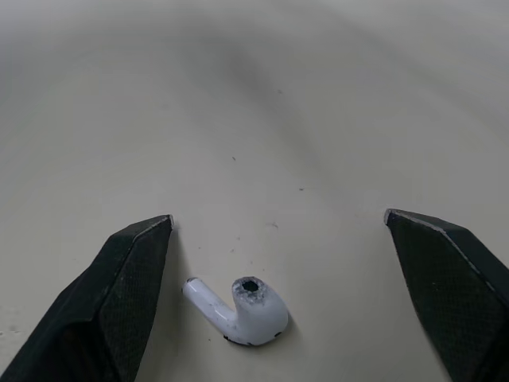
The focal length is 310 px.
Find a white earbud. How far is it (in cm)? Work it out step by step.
Location: (240, 311)
Opposite edges: (214, 326), (261, 280)
Size in the image = √((261 − 214)² + (326 − 280)²) = 66 px
Actual size ≈ 1.8 cm
Depth = focal length × actual size / size in the image = 310 × 1.8 / 66 = 8.5 cm
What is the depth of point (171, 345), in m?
0.084
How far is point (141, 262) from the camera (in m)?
0.075
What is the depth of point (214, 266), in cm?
9.8
